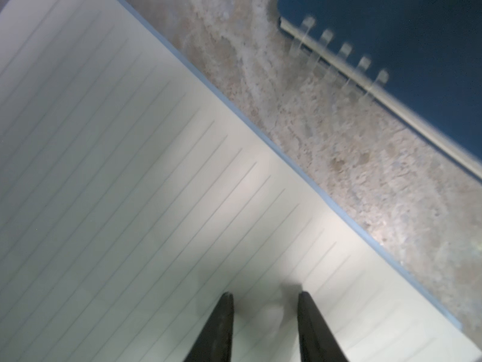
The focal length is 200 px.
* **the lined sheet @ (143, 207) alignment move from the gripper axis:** left: 6 cm, then up: 4 cm
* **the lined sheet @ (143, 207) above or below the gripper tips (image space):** above
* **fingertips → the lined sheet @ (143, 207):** 7 cm
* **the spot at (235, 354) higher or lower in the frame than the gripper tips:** lower
